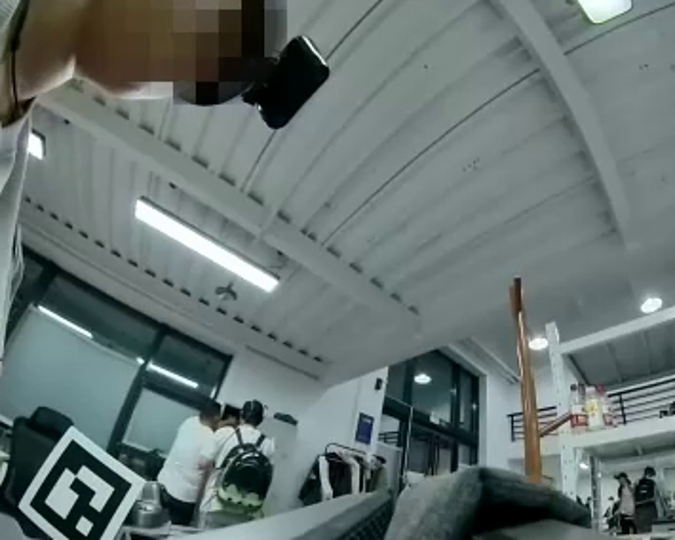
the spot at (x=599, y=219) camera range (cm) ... 148.1
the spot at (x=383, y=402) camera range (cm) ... 441.9
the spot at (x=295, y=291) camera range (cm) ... 295.8
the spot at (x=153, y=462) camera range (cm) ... 253.5
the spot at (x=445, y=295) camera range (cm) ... 246.8
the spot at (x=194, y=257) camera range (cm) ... 295.9
